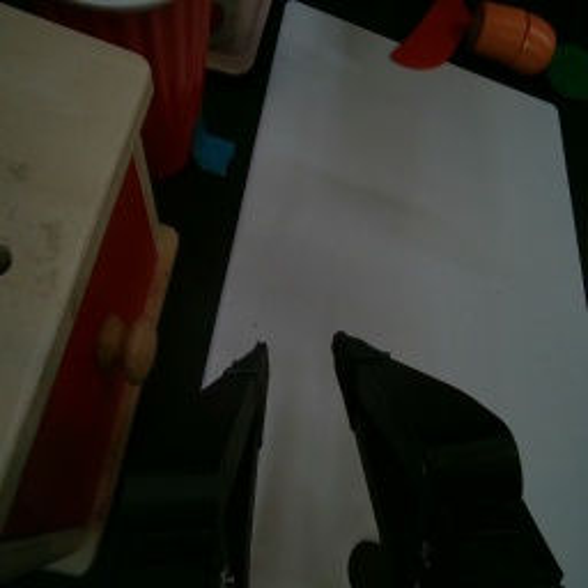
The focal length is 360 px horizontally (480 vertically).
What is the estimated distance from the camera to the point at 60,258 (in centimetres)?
10.4

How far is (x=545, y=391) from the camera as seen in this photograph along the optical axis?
0.24 m

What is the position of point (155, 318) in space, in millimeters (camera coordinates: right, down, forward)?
(-79, 8, 201)

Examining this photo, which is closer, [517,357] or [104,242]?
[104,242]

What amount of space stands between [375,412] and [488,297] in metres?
0.19

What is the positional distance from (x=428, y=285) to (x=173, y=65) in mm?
187

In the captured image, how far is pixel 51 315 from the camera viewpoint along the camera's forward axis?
0.325 ft

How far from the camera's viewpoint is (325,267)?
9.30 inches

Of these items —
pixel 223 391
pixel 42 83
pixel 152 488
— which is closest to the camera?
pixel 152 488

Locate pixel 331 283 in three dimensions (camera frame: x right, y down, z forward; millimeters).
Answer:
(25, -8, 233)

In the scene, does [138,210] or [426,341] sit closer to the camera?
[138,210]

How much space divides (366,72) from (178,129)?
0.17m

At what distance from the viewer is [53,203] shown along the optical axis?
0.11 metres

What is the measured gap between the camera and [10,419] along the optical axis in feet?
0.30

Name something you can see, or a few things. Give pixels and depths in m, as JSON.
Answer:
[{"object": "wooden box", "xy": [67, 233], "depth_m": 0.107}, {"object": "board", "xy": [405, 184], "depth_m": 0.269}]

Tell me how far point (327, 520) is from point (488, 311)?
0.16 meters

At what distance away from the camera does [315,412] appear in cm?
20.7

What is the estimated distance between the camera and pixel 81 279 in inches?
4.22
